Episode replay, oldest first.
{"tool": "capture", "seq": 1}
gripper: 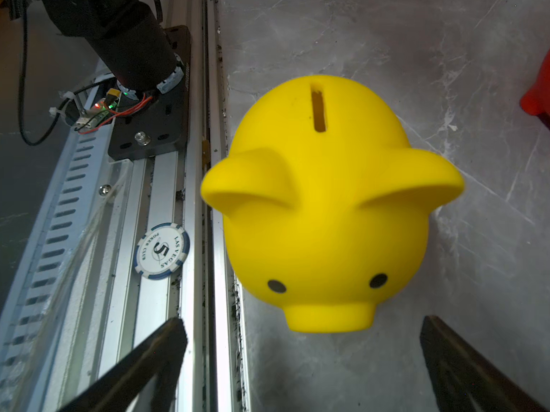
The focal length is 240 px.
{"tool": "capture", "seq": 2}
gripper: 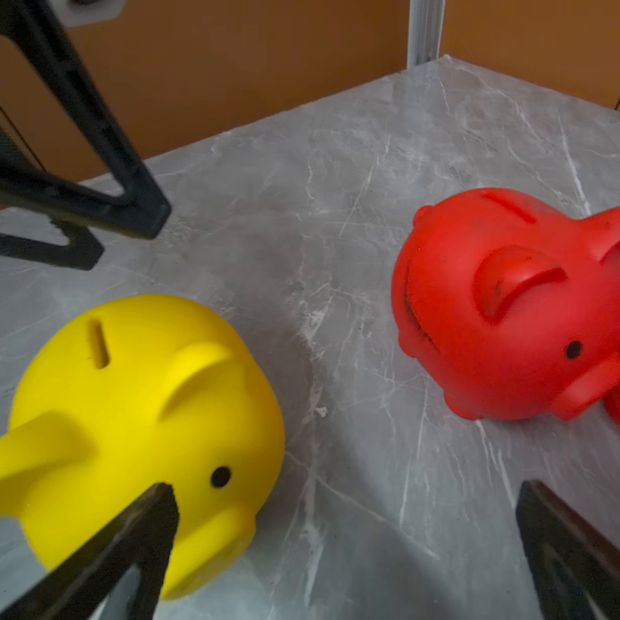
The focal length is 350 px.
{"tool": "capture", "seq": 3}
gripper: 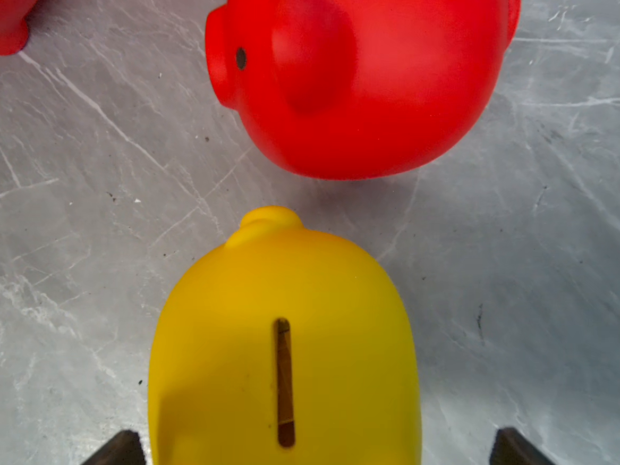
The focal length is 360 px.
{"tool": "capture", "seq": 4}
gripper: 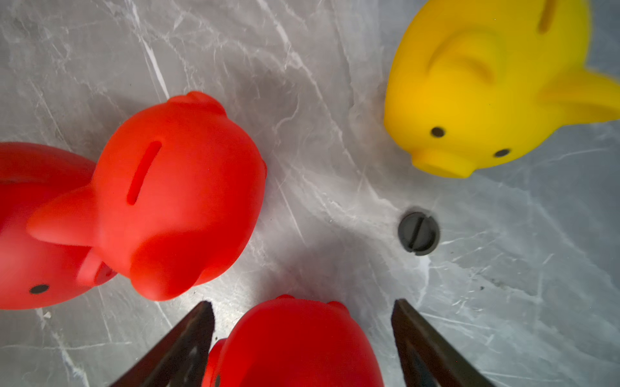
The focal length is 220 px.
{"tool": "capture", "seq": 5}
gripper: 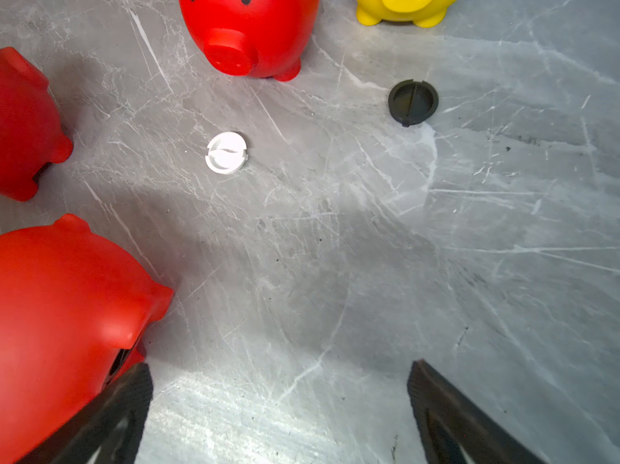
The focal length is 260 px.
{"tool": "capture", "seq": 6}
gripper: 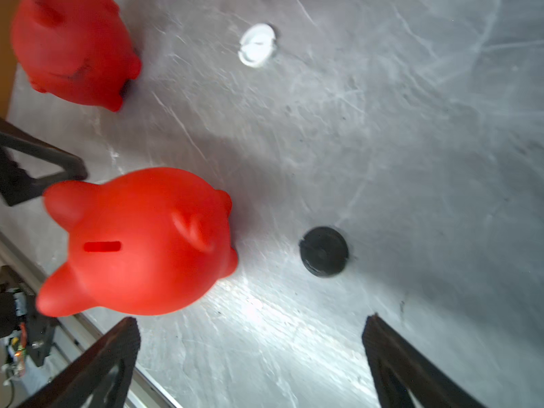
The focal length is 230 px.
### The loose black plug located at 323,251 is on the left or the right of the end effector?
Right.

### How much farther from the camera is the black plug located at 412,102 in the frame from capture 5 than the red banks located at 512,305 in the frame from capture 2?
6 centimeters.

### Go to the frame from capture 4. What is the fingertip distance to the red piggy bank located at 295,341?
4 centimeters.

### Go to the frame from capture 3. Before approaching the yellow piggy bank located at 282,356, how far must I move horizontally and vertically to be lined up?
Left: 1 centimeter and up: 2 centimeters.

